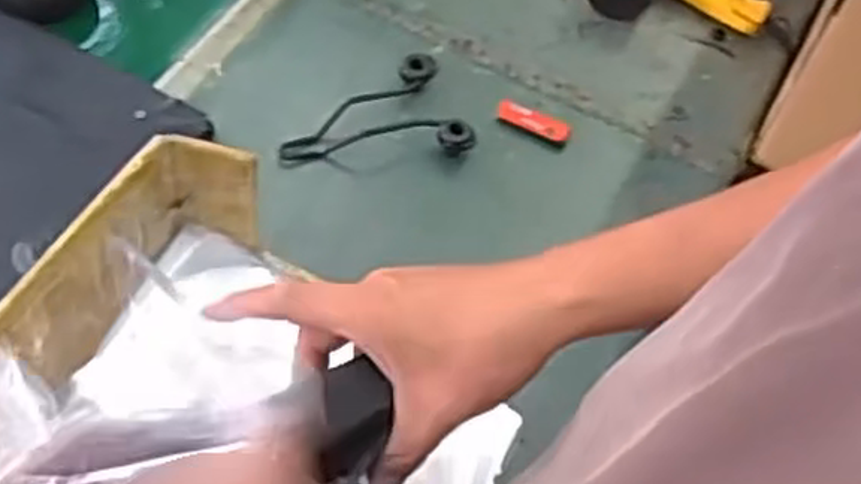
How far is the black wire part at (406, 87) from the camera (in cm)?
101.4
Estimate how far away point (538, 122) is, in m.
1.022
